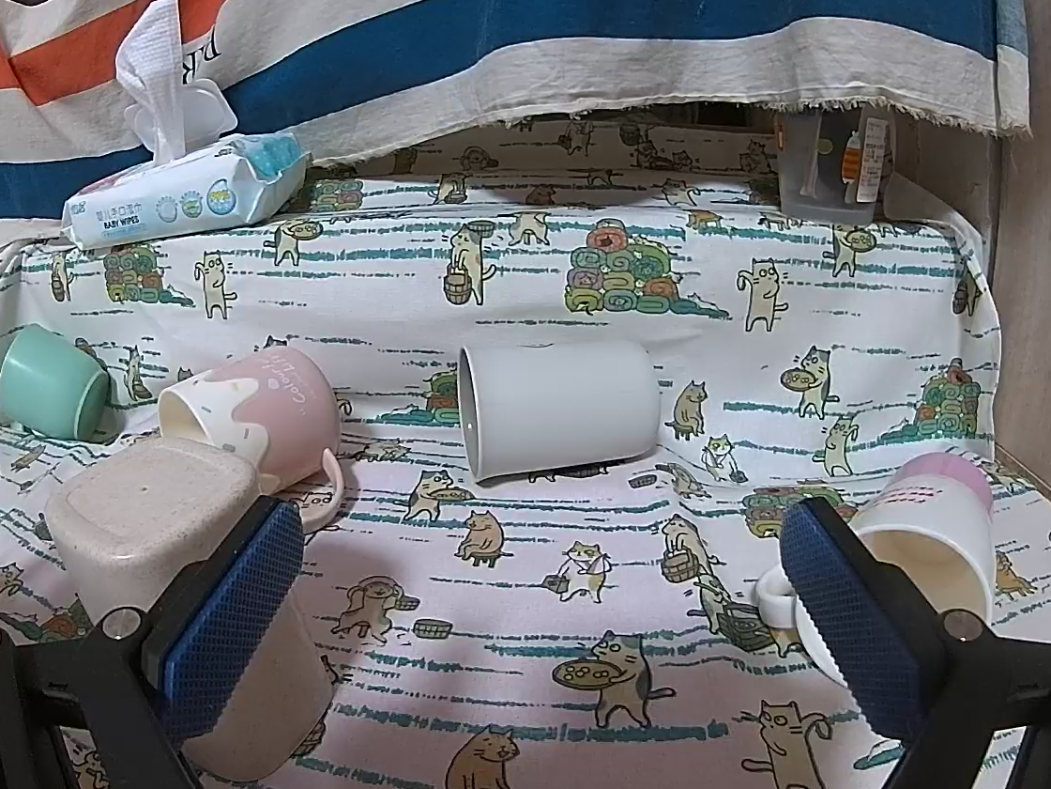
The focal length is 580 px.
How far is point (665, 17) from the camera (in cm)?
33.4
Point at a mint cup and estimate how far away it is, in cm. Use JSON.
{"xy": [51, 388], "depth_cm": 35.1}
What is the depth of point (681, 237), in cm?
36.6
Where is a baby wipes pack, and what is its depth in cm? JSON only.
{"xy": [227, 184], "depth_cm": 36.3}
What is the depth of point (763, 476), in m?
0.377
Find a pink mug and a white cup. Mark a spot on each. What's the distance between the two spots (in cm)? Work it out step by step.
Pink mug: at (269, 409), depth ≈ 28.6 cm
White cup: at (535, 405), depth ≈ 31.4 cm
Gap in the image plane ≈ 14.3 cm
Depth gap = 31.4 - 28.6 = 2.8 cm
Total distance = √(gap in the image plane² + depth gap²) = √(14.3² + 2.8²) = 14.6 cm
